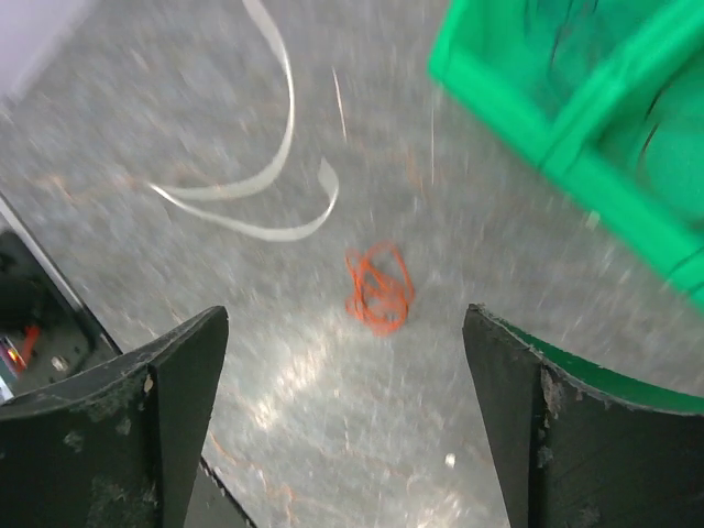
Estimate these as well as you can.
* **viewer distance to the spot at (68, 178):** 0.475 m
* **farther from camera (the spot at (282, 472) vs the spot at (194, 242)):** the spot at (194, 242)
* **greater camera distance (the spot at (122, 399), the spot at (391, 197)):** the spot at (391, 197)
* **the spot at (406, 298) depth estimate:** 0.342 m
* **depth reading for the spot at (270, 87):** 0.417 m
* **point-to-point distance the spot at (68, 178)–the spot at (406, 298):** 0.401 m
